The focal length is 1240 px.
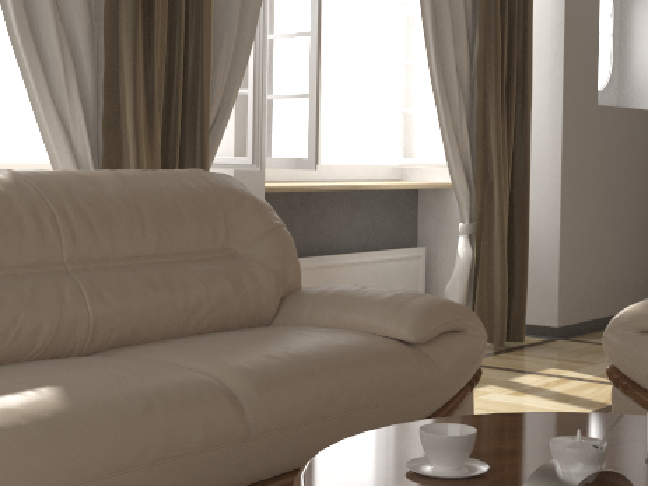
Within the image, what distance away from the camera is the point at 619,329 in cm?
357

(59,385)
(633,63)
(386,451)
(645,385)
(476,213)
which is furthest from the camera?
(633,63)

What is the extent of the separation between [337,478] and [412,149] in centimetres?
496

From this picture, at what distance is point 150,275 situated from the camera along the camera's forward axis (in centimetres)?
328

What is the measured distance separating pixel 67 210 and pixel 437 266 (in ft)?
13.1

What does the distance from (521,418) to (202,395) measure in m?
0.69

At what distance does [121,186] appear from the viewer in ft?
11.2

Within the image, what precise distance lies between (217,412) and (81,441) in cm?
37

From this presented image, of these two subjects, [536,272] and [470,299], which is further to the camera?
[536,272]

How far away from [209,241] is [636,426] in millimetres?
1405

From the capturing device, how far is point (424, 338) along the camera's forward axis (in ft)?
11.0

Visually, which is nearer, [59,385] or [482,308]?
[59,385]

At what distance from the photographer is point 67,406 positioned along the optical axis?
2450 millimetres

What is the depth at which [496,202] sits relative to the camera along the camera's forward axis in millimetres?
6032

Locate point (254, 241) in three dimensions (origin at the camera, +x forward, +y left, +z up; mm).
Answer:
(3662, 205, 5)

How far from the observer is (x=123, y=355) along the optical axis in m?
3.05

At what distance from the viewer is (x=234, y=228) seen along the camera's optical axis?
365 centimetres

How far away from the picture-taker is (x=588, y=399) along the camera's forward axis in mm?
4907

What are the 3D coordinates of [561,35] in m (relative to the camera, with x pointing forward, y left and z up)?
(6.41, -1.25, 1.08)

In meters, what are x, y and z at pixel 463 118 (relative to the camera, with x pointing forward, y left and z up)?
(5.97, -0.68, 0.60)

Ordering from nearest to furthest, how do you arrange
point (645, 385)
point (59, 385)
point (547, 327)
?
point (59, 385) < point (645, 385) < point (547, 327)

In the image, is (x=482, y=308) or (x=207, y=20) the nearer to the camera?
(x=207, y=20)

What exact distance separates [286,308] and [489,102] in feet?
8.76
